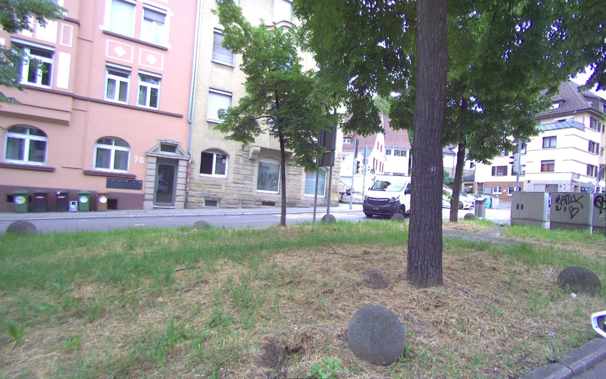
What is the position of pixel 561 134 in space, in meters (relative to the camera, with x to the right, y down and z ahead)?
(32.73, -7.10, 39.74)

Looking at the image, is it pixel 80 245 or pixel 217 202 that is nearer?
pixel 80 245

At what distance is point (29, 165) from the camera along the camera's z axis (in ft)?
44.4

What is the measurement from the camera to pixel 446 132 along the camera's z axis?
1117 cm

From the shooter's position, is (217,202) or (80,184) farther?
(217,202)

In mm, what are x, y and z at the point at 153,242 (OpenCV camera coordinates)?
(-2816, 906, 5770)

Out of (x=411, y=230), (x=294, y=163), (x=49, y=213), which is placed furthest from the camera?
(x=49, y=213)

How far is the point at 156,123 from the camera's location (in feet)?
52.4

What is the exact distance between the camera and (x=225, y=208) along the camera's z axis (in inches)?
644

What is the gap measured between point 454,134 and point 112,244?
1085 cm

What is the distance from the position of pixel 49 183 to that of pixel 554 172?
167ft

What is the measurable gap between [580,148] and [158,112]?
50.1 m

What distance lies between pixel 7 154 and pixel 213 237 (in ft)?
44.1

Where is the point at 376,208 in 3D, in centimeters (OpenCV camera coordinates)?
(348, 77, 1525)

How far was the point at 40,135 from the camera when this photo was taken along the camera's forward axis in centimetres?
1389

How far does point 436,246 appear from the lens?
6039mm

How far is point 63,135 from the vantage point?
46.3 ft

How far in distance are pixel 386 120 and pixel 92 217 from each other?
11833 millimetres

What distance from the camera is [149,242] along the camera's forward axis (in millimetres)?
5642

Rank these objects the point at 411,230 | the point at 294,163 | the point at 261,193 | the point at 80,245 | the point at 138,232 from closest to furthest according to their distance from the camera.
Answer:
the point at 411,230 < the point at 80,245 < the point at 138,232 < the point at 294,163 < the point at 261,193

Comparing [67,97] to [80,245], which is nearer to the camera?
[80,245]

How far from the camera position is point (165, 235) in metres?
6.43

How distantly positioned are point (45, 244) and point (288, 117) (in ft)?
17.6
